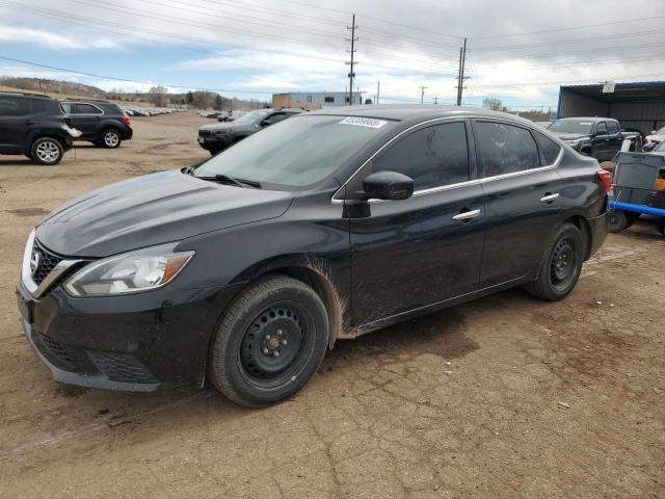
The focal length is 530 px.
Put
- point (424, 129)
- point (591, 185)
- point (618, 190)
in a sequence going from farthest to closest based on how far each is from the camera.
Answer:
point (618, 190), point (591, 185), point (424, 129)

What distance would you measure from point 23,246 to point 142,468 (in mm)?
4632

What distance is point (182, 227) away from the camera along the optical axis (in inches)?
107

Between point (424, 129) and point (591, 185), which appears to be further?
point (591, 185)

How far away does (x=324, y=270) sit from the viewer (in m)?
3.07

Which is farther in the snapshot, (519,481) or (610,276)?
(610,276)

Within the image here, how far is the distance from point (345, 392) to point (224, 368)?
2.71 ft

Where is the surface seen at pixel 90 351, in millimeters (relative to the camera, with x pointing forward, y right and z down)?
(2559, -1165, 494)

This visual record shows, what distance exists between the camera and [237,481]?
2420 mm

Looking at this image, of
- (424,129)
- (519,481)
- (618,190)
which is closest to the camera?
(519,481)

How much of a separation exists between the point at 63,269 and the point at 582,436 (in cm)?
282

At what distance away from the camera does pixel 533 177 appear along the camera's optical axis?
4.33m

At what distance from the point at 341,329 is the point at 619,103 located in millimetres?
37078

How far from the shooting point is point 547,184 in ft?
14.5

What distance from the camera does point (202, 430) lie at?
2.81 m

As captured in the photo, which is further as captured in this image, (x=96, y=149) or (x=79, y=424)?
(x=96, y=149)

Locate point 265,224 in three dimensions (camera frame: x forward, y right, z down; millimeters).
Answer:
(2873, -363, -138)

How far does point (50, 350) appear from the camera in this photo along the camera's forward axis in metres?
2.68

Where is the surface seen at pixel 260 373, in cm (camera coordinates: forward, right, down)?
(295, -40, 69)

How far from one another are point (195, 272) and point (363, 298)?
1112 millimetres

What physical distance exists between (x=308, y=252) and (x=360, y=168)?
67 cm

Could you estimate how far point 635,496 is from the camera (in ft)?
7.95

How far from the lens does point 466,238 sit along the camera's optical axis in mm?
3764
